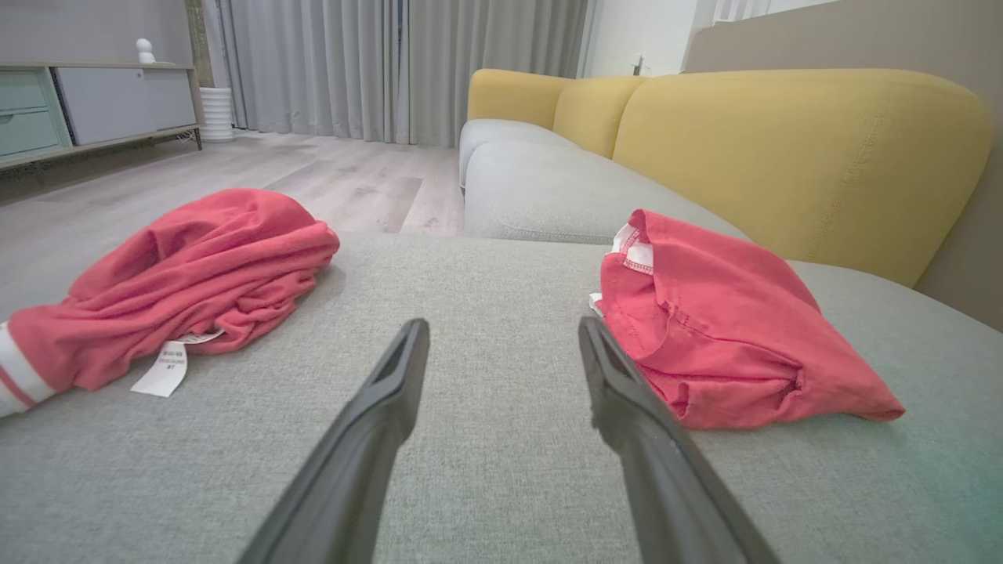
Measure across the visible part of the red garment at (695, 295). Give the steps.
Physical size ~ 18.2 cm
Edge pixels: (631, 217), (796, 419)
Apparent size = sqrt((796 - 631)**2 + (419 - 217)**2) = 261 px
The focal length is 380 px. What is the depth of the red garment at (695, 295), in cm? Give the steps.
Depth = focal length * physical size / apparent size = 380 * 18.2 / 261 = 26.5 cm
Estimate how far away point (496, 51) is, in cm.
324.8
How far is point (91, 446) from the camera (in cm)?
17.7
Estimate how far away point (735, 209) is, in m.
0.89
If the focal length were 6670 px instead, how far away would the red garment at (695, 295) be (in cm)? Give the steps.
Depth = focal length * physical size / apparent size = 6670 * 18.2 / 261 = 465.1 cm
